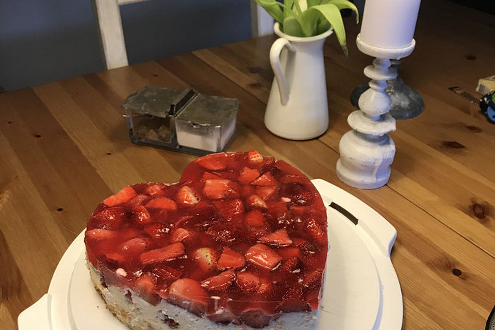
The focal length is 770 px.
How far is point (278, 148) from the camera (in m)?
1.064
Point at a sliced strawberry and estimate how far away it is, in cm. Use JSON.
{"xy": [162, 253], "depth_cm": 78.7}
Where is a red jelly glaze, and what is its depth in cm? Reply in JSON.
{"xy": [218, 235], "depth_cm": 81.1}
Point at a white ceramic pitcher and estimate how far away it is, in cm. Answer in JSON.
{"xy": [297, 87], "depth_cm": 103.4}
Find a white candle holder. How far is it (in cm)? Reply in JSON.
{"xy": [370, 124], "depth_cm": 95.9}
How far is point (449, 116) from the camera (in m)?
1.137
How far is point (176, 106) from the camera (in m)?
1.016
